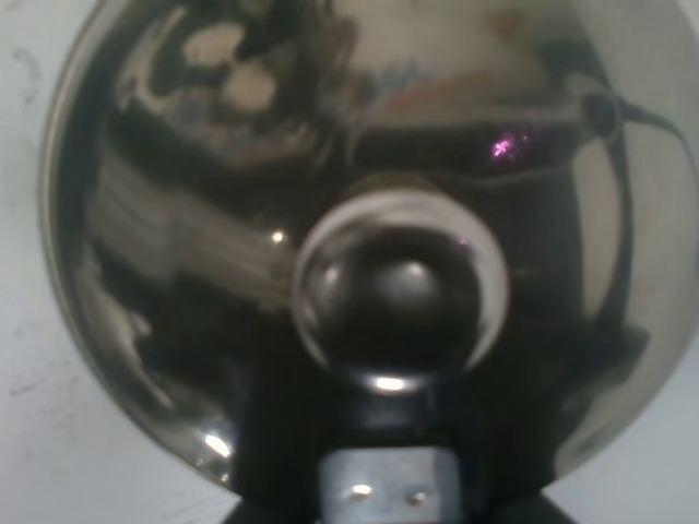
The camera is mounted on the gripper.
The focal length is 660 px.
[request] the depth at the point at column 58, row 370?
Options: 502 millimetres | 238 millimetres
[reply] 238 millimetres
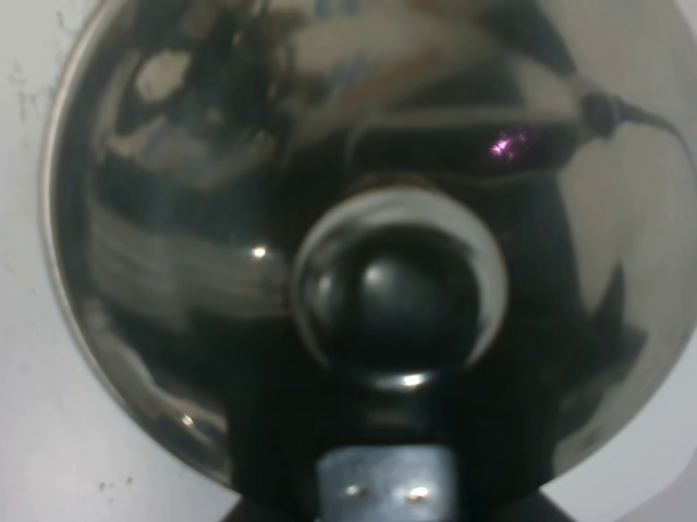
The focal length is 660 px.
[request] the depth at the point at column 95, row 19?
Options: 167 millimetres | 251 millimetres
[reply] 167 millimetres
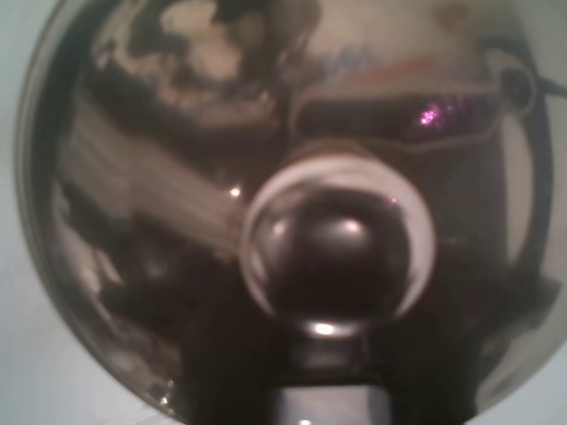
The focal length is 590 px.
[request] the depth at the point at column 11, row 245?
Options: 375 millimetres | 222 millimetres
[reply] 222 millimetres
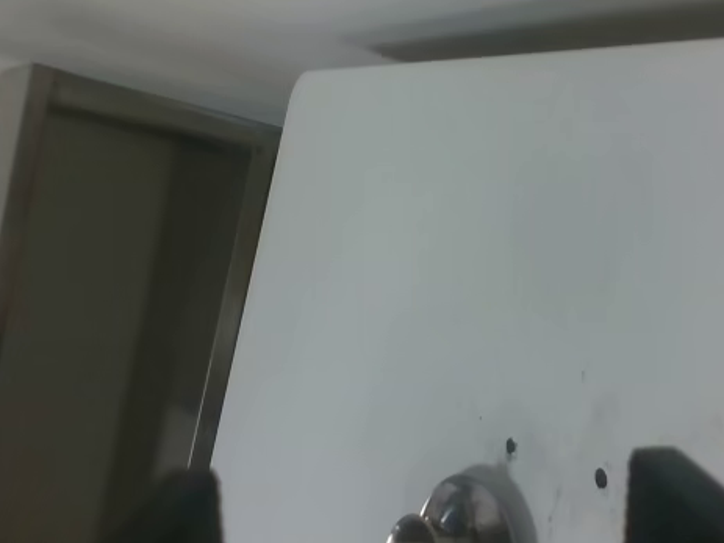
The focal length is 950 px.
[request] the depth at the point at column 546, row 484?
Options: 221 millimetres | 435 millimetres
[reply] 435 millimetres
